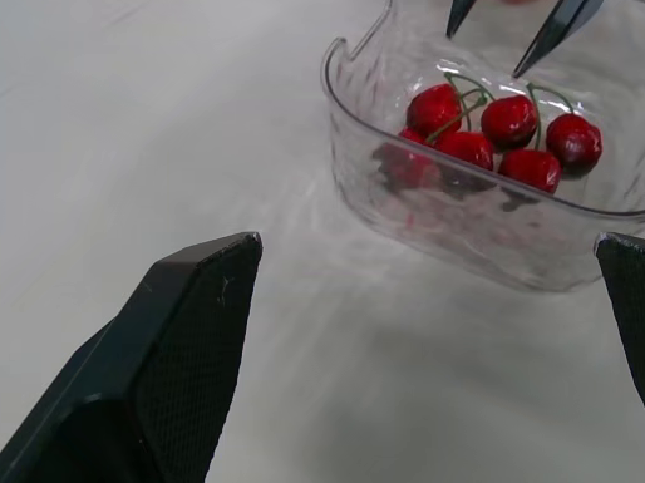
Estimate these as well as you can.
the red cherry at 510,121 depth value (cm)	25.4
the red cherry at 510,121 width estimate (cm)	2.9
